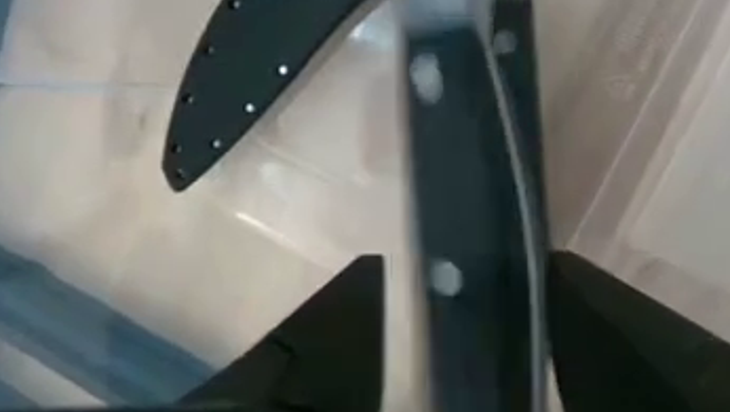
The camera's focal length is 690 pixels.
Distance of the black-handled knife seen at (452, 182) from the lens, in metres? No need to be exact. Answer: 0.10
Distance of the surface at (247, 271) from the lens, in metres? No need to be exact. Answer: 0.25
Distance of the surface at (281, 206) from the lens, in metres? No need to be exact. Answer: 0.24
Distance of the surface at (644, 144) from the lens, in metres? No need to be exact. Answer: 0.19
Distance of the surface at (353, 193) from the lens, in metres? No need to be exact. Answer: 0.23
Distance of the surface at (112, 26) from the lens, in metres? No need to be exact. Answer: 0.25
